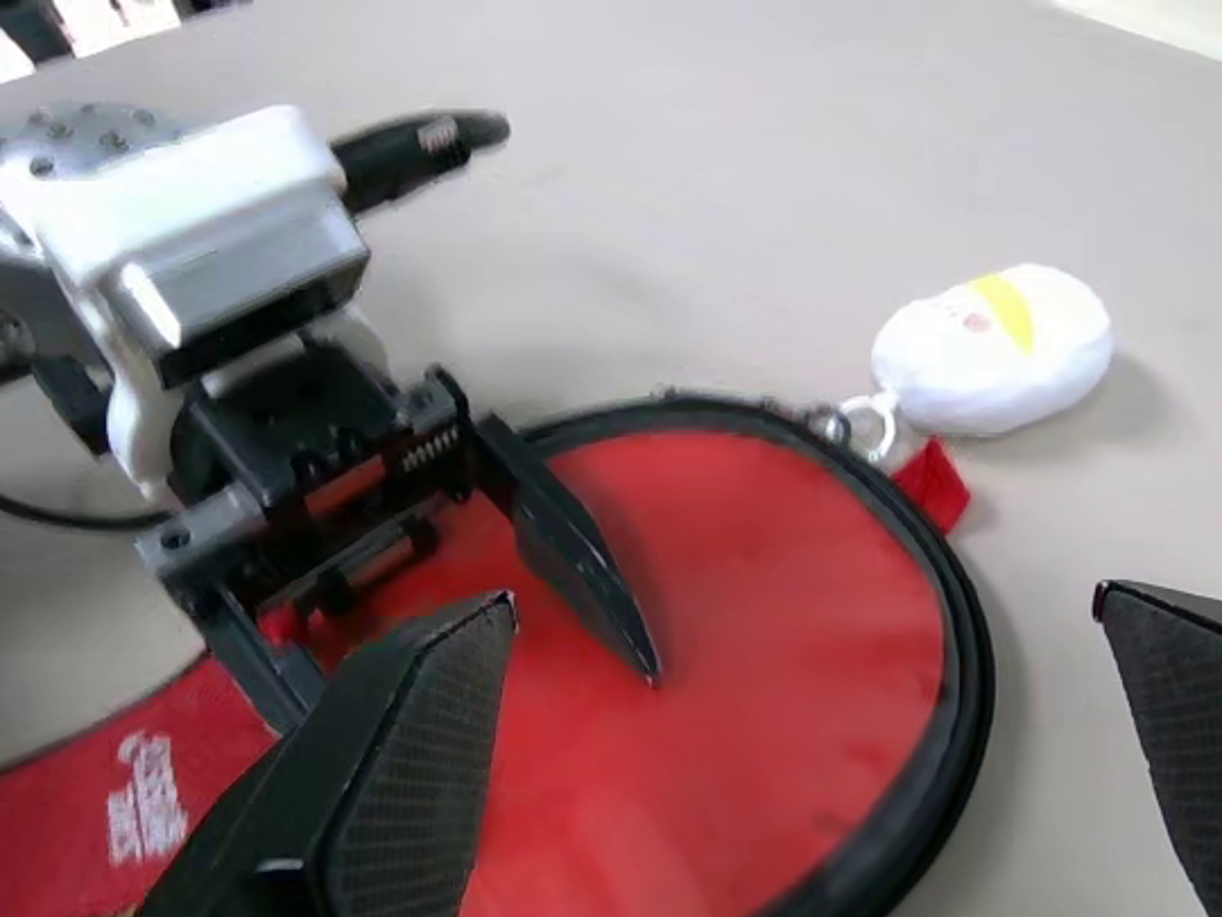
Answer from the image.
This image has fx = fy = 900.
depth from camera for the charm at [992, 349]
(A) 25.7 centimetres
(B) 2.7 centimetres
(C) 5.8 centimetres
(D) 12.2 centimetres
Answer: (A) 25.7 centimetres
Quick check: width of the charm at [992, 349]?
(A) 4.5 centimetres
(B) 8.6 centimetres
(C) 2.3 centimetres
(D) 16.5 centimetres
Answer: (A) 4.5 centimetres
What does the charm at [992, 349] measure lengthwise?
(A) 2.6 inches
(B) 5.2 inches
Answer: (A) 2.6 inches
